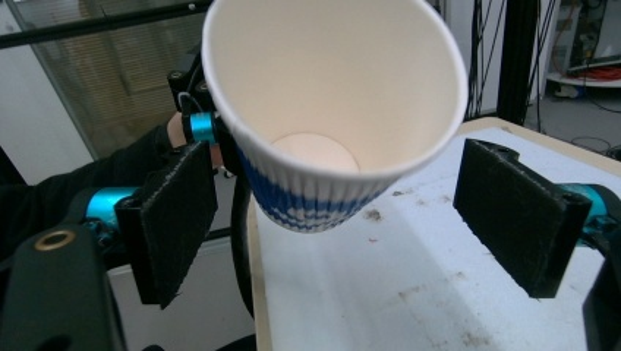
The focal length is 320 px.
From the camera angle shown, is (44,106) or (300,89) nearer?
(300,89)

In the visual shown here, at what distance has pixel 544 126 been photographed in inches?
86.14

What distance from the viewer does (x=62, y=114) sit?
184.8cm

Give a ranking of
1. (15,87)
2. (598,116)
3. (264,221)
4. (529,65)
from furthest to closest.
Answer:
(598,116) > (15,87) > (529,65) > (264,221)

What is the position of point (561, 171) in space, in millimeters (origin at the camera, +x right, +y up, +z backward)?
(378, 5, -476)

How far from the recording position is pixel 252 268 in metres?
0.409

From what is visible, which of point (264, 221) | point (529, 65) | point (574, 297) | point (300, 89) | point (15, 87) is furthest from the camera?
point (15, 87)

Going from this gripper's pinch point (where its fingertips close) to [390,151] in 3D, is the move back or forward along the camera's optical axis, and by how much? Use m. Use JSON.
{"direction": "forward", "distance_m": 0.033}

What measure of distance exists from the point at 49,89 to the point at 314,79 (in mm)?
2227

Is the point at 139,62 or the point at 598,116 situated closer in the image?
the point at 139,62

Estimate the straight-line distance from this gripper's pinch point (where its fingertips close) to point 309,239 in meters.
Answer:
0.338

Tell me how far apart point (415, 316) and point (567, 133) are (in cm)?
235.9

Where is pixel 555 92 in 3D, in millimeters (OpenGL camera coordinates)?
(2045, 687, -2633)

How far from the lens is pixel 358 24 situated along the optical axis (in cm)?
13.6

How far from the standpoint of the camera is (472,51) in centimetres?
125.9

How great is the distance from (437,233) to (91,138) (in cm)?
216.9

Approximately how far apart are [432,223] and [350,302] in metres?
0.165

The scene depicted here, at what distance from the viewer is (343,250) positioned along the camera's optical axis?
1.335 feet

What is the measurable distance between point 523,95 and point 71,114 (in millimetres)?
2353

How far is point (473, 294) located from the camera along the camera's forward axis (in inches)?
12.52

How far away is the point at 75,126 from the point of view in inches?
74.12

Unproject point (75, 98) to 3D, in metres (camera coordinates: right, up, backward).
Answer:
(-1.347, 0.438, -1.809)

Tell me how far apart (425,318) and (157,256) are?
0.297m

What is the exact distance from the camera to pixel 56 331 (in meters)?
0.046

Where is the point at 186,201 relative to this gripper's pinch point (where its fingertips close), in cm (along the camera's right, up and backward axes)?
(-4.3, -0.1, 2.4)

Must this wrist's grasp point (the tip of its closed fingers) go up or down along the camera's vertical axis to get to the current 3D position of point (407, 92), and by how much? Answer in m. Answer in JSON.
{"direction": "up", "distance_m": 0.042}

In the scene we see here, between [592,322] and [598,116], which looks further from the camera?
[598,116]
